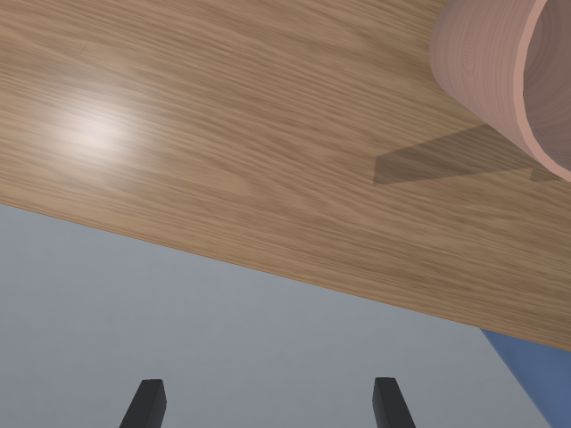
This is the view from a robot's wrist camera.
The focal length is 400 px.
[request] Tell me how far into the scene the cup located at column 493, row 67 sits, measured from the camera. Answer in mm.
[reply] 137
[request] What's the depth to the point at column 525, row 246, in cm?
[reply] 27.5
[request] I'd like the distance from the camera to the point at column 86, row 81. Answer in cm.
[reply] 21.9
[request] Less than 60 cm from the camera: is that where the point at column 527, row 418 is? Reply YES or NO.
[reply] NO
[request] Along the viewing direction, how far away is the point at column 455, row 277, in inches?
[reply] 11.1
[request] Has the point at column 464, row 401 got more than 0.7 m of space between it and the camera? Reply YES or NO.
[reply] YES
